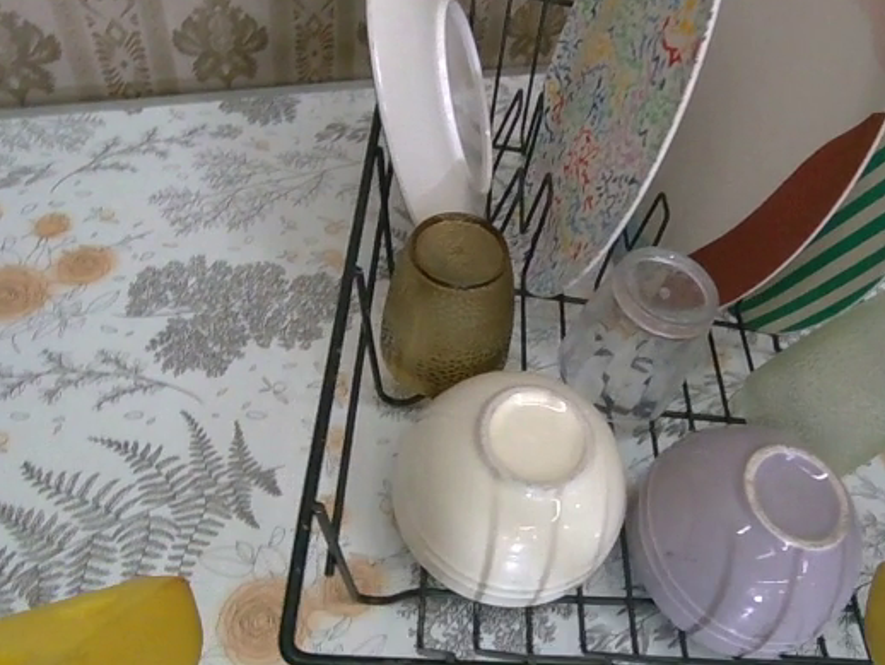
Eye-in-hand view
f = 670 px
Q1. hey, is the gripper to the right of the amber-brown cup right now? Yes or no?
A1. Yes.

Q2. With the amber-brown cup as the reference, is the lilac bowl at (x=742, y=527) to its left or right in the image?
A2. Right.

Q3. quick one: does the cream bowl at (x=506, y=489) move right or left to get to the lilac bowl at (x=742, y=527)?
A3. Right.

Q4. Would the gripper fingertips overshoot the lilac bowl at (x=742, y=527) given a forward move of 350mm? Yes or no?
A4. Yes.

